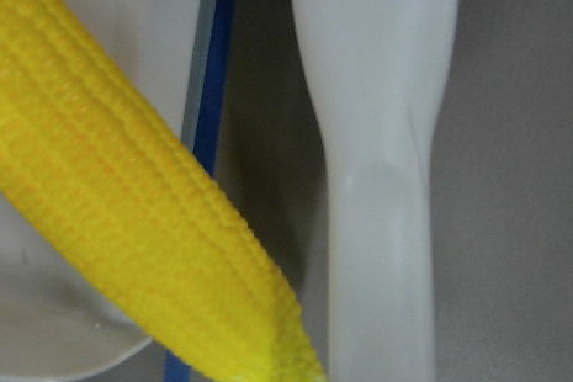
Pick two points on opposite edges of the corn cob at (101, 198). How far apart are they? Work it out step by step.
Real size ≈ 4.5 cm
Edge pixels: (50, 242), (174, 137)
Size in pixels = √((174 - 50)² + (242 - 137)²) = 162 px
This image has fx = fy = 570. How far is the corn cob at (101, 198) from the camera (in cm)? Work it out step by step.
Depth = focal length · real size / size in pixels = 570 · 4.5 / 162 = 15.8 cm
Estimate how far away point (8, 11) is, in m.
0.150
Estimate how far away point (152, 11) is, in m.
0.189
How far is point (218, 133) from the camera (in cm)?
20.2
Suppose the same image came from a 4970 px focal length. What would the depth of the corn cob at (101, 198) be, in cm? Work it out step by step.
Depth = focal length · real size / size in pixels = 4970 · 4.5 / 162 = 138.1 cm
